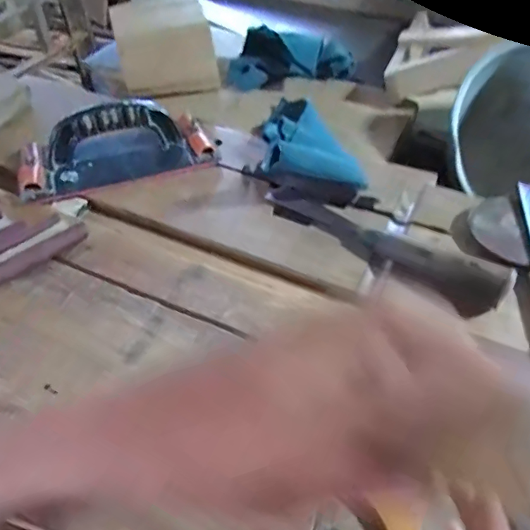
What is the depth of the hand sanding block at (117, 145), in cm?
55.5
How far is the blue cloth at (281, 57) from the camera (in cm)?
75.1
